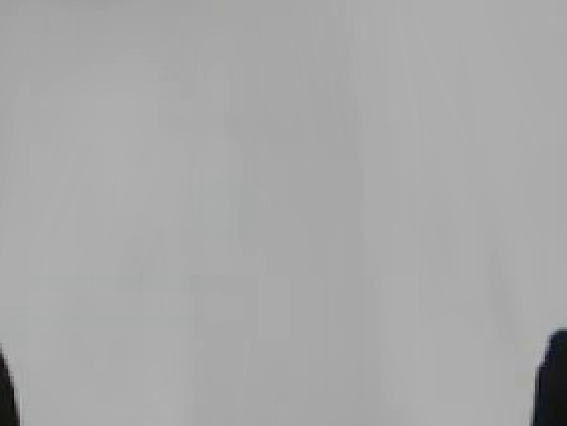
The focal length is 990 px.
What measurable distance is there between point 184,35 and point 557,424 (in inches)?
12.07

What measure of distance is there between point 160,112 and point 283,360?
0.365ft

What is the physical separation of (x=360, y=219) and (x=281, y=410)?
0.077m

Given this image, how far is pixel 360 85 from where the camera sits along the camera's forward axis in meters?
0.383

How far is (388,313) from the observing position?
327 mm

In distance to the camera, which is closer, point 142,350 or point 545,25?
point 142,350

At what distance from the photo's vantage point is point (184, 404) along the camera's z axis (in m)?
0.305

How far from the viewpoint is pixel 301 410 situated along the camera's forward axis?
306 millimetres

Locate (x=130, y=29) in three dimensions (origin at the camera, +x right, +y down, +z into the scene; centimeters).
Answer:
(-6.1, -7.3, 39.5)

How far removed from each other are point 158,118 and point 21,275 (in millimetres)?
80

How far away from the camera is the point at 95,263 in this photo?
33.2 centimetres

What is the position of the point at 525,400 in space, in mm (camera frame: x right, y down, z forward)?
(76, 59, 312)

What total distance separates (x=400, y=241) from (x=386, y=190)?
0.072 ft

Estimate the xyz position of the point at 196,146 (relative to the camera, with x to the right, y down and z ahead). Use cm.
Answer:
(-3.2, -2.4, 36.2)

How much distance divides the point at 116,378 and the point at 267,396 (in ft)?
0.155

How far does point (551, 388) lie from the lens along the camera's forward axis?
113 millimetres

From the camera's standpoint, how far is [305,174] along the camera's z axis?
35.7 centimetres

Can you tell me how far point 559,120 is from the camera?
14.89 inches

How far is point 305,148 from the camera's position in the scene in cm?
36.4
